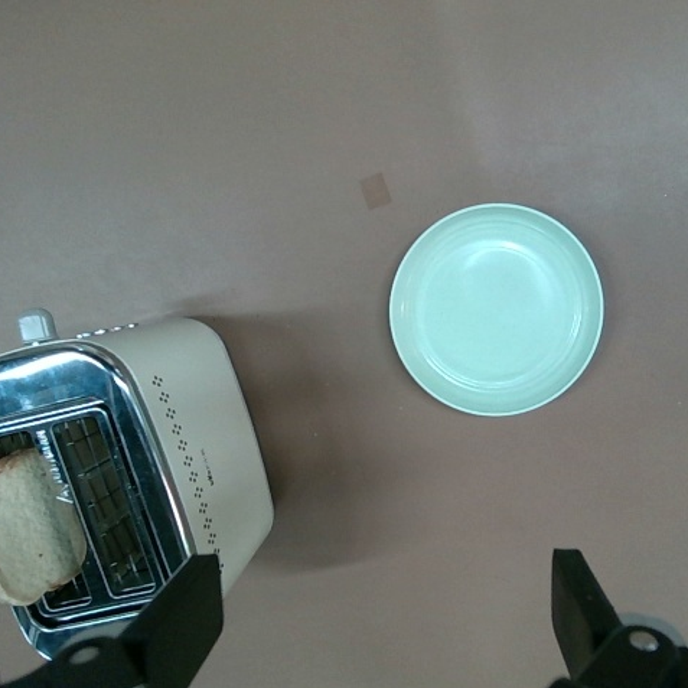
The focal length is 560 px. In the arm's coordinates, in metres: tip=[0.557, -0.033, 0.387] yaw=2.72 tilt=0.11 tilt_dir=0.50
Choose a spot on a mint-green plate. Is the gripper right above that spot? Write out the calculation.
Mint-green plate: at (496, 302)
Going straight down, the gripper lands at: (442, 345)
Error right in the picture ≈ 0.054 m
Error up in the picture ≈ 0.042 m
Picture right, in the arm's axes = (cos(yaw), sin(yaw)) = (cos(2.72), sin(2.72)) = (-0.912, 0.409)
Picture up, in the arm's axes = (-sin(yaw), cos(yaw)) = (-0.409, -0.912)
Move = error right × picture right + error up × picture up = 0.054 × (-0.912, 0.409) + 0.042 × (-0.409, -0.912) = (-0.066, -0.016) m
Target = tip + move = (0.557, -0.033) + (-0.066, -0.016) = (0.491, -0.049) m
Distance to move = √((-0.066)² + (-0.016)²) = 0.068 m
Lined up (within 0.02 m)? 0.068 ≥ 0.02, so no
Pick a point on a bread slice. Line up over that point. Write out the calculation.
Bread slice: at (22, 537)
Going straight down, the gripper lands at: (442, 345)
Error right in the picture ≈ -0.289 m
Error up in the picture ≈ -0.102 m
Picture right, in the arm's axes = (cos(yaw), sin(yaw)) = (cos(2.72), sin(2.72)) = (-0.912, 0.409)
Picture up, in the arm's axes = (-sin(yaw), cos(yaw)) = (-0.409, -0.912)
Move = error right × picture right + error up × picture up = -0.289 × (-0.912, 0.409) + (-0.102) × (-0.409, -0.912) = (0.305, -0.025) m
Target = tip + move = (0.557, -0.033) + (0.305, -0.025) = (0.862, -0.058) m
Distance to move = √(0.305² + (-0.025)²) = 0.306 m
Lined up already (within 0.02 m)? 0.306 ≥ 0.02, so no
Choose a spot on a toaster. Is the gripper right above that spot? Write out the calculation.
Toaster: at (134, 411)
Going straight down, the gripper lands at: (442, 345)
Error right in the picture ≈ -0.210 m
Error up in the picture ≈ -0.016 m
Picture right, in the arm's axes = (cos(yaw), sin(yaw)) = (cos(2.72), sin(2.72)) = (-0.912, 0.409)
Picture up, in the arm's axes = (-sin(yaw), cos(yaw)) = (-0.409, -0.912)
Move = error right × picture right + error up × picture up = -0.210 × (-0.912, 0.409) + (-0.016) × (-0.409, -0.912) = (0.198, -0.071) m
Target = tip + move = (0.557, -0.033) + (0.198, -0.071) = (0.755, -0.104) m
Distance to move = √(0.198² + (-0.071)²) = 0.210 m
Lined up (within 0.02 m)? 0.210 ≥ 0.02, so no
